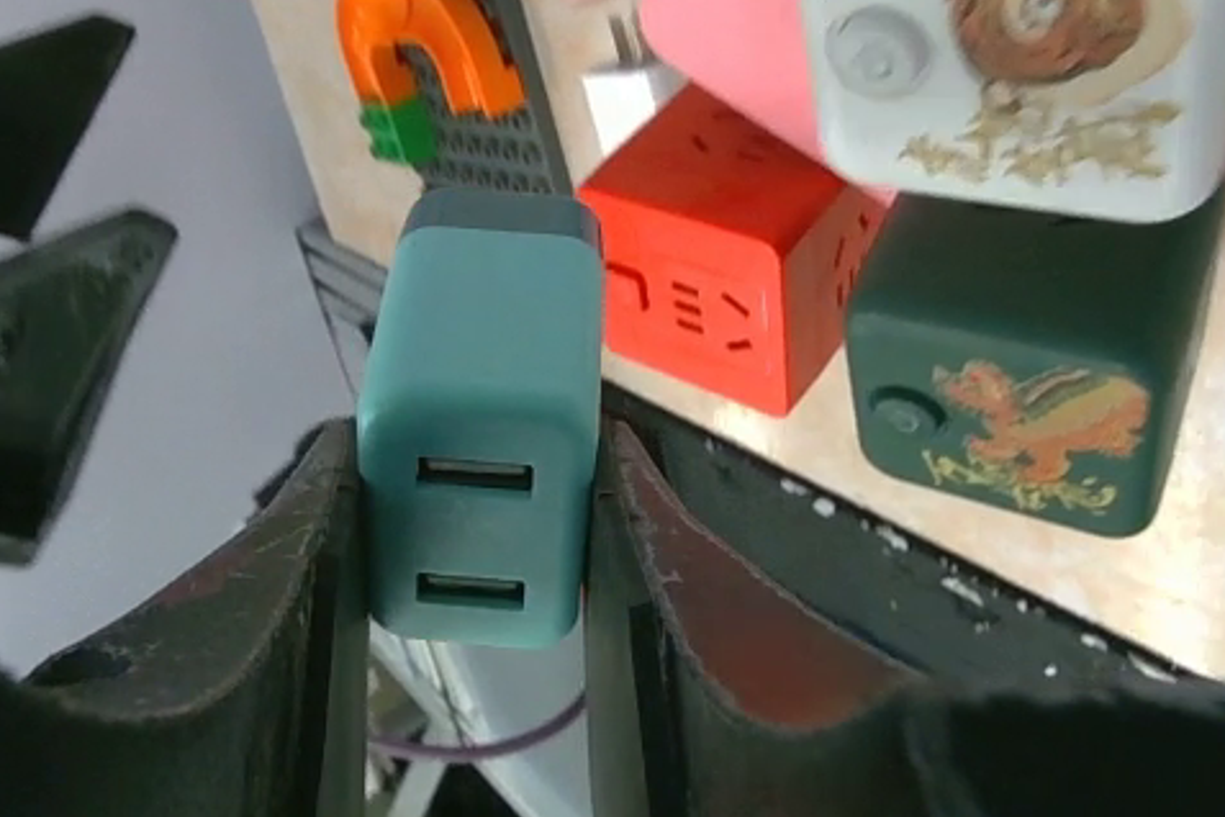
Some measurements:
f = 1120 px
Q1. Of the dark green cube at pixel (x=1020, y=319) or the teal USB charger plug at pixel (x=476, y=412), which would a left-moving sweep hit last? Format: JSON
A1. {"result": "the teal USB charger plug"}

Q2. If you set aside whichever of the teal USB charger plug and the dark green cube at pixel (x=1020, y=319) is farther from the camera, is the teal USB charger plug what remains? Format: JSON
A2. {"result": "yes"}

Q3. Does a push to the right in the image carry the dark green cube at pixel (x=1020, y=319) toward or away from the teal USB charger plug? Format: JSON
A3. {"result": "away from"}

Q4. Does the teal USB charger plug miss out on being the less distant of it and the dark green cube at pixel (x=1020, y=319) from the lens? Format: JSON
A4. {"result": "no"}

